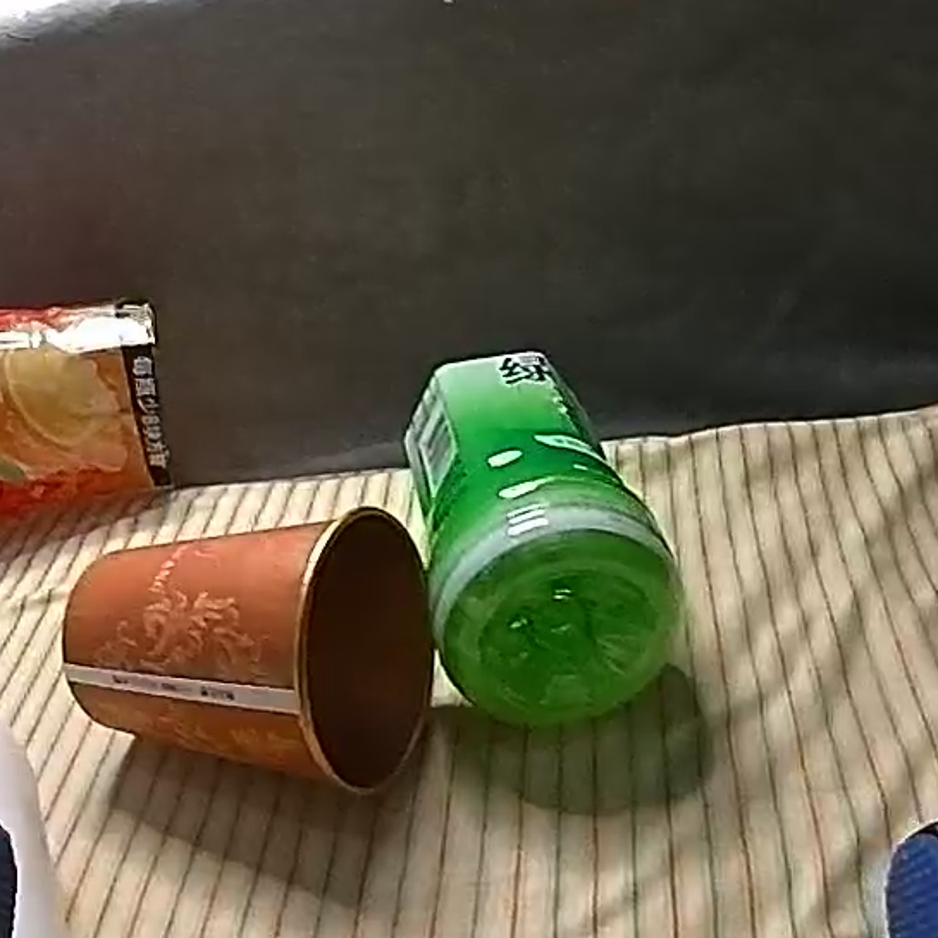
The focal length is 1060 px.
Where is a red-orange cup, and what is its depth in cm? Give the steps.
Pixel: (279, 649)
Opposite edges: (233, 536), (262, 767)
Size in pixels = sqrt((262 - 233)**2 + (767 - 536)**2) = 233 px
Actual size ~ 5.6 cm
Depth = focal length * actual size / size in pixels = 1060 * 5.6 / 233 = 25.5 cm
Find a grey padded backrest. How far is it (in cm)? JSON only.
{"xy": [728, 167], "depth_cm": 39.3}
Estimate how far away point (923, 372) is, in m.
0.426
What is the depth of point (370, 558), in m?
0.274
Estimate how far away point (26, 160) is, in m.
0.396
